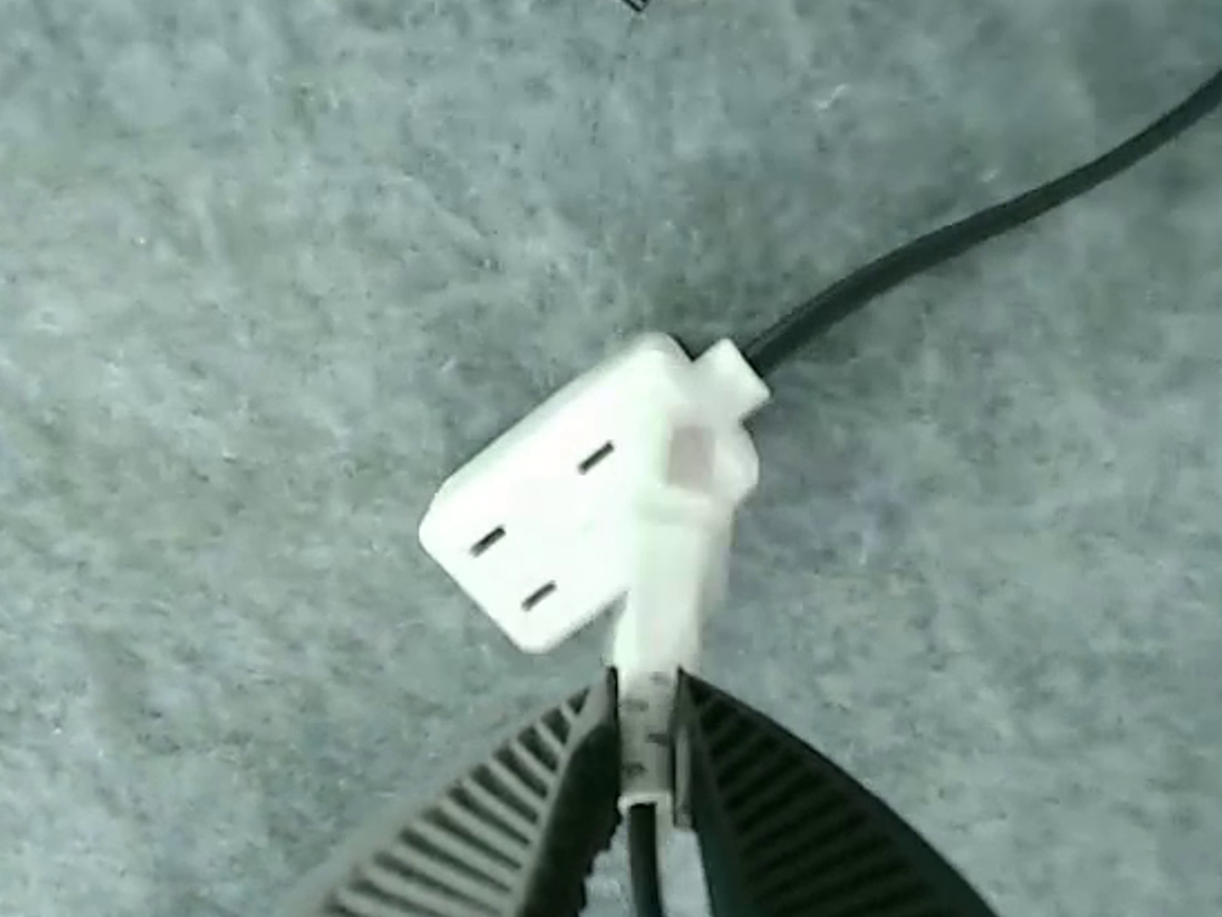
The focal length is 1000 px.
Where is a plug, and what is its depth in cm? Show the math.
Position in the image: (527, 527)
Edge pixels: (469, 595), (742, 355)
Size in the image = √((742 − 469)² + (595 − 355)²) = 363 px
Real size ≈ 5.8 cm
Distance from the camera = focal length × real size ÷ size in the image = 1000 × 5.8 ÷ 363 = 16.0 cm
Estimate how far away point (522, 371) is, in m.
0.17
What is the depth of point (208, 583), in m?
0.18
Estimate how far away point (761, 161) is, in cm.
15.1
